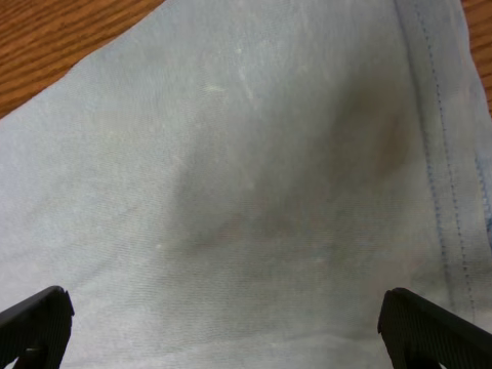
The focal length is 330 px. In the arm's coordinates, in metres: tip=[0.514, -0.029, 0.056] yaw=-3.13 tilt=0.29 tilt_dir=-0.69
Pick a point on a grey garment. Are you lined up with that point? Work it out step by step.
Grey garment: pixel (247, 175)
Spot straight below the gripper: (255, 230)
Gap right in the image ~ -0.004 m
Gap up in the image ~ 0.025 m
Image right, in the arm's axes = (cos(yaw), sin(yaw)) = (cos(-3.13), sin(-3.13)) = (-1.000, -0.012)
Image up, in the arm's axes = (-sin(yaw), cos(yaw)) = (0.012, -1.000)
Move = gap right * image right + gap up * image up = -0.004 * (-1.000, -0.012) + 0.025 * (0.012, -1.000) = (0.004, -0.025) m
New position = tip + move = (0.514, -0.029) + (0.004, -0.025) = (0.518, -0.054) m
Length of the move = sqrt(0.004**2 + (-0.025)**2) = 0.025 m
Lined up (within 0.02 m)? 0.025 >= 0.02, so no
